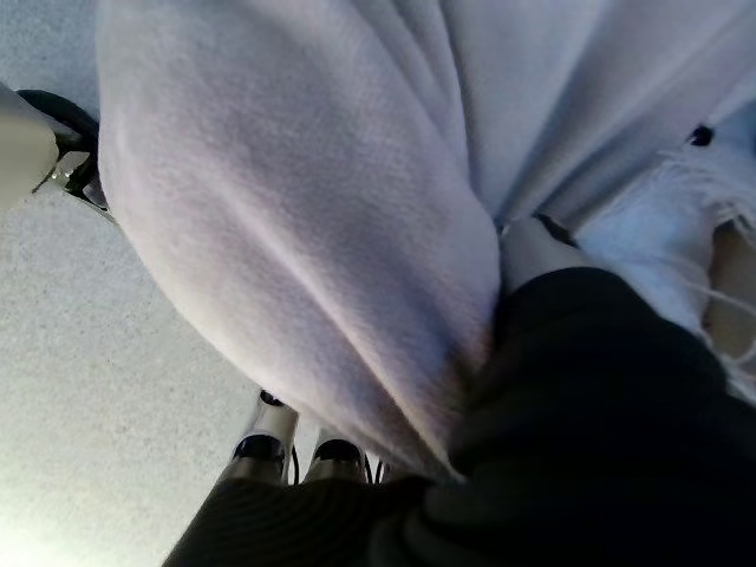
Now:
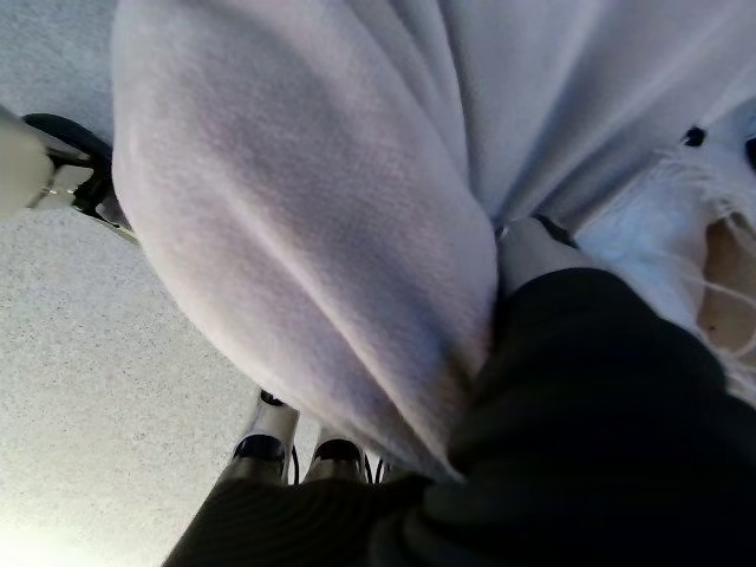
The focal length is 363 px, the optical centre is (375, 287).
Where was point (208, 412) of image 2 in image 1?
[193, 408]
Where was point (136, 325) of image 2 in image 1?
[123, 313]
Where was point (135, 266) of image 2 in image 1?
[124, 251]
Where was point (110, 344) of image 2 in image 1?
[95, 331]
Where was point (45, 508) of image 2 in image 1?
[21, 499]
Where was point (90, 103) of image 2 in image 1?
[87, 81]
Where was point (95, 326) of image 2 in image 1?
[80, 312]
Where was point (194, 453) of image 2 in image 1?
[177, 450]
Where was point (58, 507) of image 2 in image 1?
[34, 499]
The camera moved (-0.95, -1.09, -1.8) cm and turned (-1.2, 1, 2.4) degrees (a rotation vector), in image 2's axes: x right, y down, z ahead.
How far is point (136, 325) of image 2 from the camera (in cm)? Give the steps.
Match in image 1: (123, 313)
Lens distortion: small
Corrected for the turn = (123, 313) rotated by (1.2, -1, -2.4) degrees = (115, 316)
Disparity in x = 115 - 136 = -21 px
Pixels from centre = 115 - 375 = -260 px
Depth = (focal length * move right - pixels from centre * move ahead) / disparity = (363 * (-0.95) - (-260) * (-1.8)) / (-21) = (-344.85 - 468) / (-21) = -812.85 / (-21) = 38.7 cm
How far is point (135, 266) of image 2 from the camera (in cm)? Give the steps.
Match in image 1: (124, 251)
Lens distortion: small
Corrected for the turn = (124, 251) rotated by (1.2, -1, -2.4) degrees = (113, 254)
Disparity in x = 113 - 135 = -22 px
Pixels from centre = 113 - 375 = -262 px
Depth = (focal length * move right - pixels from centre * move ahead) / disparity = (363 * (-0.95) - (-262) * (-1.8)) / (-22) = (-344.85 - 471.6) / (-22) = -816.45 / (-22) = 37.1 cm
